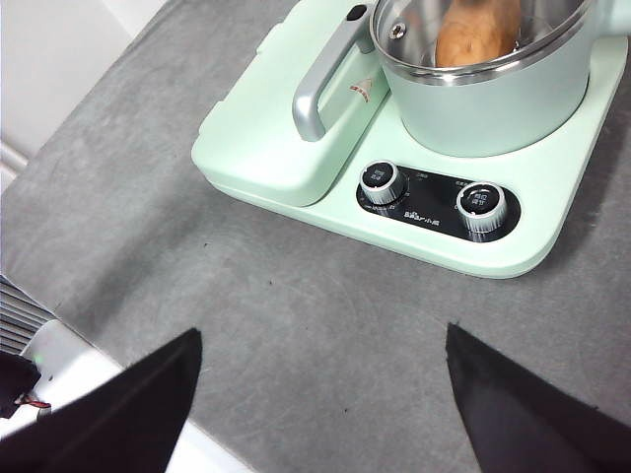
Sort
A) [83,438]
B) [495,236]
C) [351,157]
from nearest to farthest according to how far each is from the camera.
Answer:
[83,438] → [495,236] → [351,157]

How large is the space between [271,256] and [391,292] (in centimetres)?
13.8

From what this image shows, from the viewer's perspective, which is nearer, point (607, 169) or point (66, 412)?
point (66, 412)

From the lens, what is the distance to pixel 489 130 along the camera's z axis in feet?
1.091

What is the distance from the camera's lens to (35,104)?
4.237ft

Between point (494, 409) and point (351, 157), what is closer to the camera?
point (494, 409)

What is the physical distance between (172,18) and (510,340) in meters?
0.827

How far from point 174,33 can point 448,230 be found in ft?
2.298

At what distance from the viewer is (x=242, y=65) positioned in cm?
67.2

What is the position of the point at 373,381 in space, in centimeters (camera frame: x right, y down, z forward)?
(4.0, 11.8, 35.8)

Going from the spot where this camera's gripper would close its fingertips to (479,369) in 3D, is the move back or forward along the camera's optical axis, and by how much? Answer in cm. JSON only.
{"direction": "back", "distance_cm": 2.5}

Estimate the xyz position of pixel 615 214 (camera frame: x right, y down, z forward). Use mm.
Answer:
(230, -16, 352)

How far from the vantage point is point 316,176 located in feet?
1.274

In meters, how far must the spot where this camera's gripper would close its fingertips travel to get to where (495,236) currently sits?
0.234

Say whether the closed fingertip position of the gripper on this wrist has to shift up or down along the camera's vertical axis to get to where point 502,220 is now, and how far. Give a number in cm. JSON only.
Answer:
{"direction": "up", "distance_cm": 4.0}

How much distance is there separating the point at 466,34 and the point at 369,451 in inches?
12.45

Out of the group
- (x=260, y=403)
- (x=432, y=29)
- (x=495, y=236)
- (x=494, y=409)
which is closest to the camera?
(x=494, y=409)

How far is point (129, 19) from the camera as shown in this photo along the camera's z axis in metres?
1.391

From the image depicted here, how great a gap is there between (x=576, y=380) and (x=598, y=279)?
79 mm

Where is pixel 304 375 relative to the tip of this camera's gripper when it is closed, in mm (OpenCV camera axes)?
(-18, 92, 260)

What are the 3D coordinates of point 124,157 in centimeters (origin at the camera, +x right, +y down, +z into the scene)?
(-29.7, -11.7, 66.7)

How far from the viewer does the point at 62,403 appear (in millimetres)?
472

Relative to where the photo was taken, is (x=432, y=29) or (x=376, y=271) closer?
(x=432, y=29)

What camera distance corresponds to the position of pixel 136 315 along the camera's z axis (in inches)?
19.45

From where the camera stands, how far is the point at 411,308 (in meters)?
0.377

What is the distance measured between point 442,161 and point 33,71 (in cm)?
134.3

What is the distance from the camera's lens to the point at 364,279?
16.08 inches
